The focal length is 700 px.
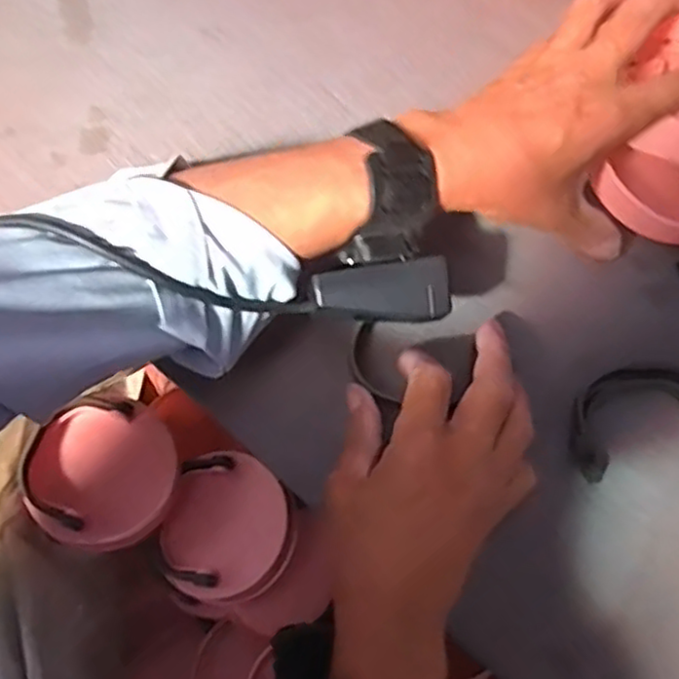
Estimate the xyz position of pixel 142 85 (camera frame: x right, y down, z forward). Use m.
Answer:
(-0.128, -0.166, 0.446)

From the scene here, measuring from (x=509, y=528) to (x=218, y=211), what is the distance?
0.768 ft

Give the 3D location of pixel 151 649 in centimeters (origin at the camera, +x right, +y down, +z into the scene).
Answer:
(-14.2, 23.3, 52.5)

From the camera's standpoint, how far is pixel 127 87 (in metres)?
0.445

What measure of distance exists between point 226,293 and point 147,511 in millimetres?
188

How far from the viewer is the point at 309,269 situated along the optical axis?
1.128ft

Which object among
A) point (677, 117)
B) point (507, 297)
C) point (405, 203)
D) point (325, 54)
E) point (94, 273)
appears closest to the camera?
point (94, 273)

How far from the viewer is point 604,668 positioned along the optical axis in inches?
14.95

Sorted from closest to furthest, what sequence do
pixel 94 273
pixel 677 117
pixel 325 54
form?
pixel 94 273 → pixel 677 117 → pixel 325 54

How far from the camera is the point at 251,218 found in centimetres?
31.2

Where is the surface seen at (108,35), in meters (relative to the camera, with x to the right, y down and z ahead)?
(-0.156, -0.205, 0.460)

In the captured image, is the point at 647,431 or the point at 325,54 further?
the point at 325,54

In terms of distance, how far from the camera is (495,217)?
36.7 centimetres

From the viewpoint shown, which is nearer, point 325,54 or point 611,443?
point 611,443

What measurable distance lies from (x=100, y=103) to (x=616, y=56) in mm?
305

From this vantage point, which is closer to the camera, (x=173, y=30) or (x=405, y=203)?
(x=405, y=203)

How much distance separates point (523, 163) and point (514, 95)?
3.9 cm

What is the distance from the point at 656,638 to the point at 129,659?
363 mm

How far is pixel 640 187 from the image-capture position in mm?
424

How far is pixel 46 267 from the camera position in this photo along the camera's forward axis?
0.906 ft

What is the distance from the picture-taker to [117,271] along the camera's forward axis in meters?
0.290

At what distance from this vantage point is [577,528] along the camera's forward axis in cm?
39.2

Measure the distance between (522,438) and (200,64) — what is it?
311 mm
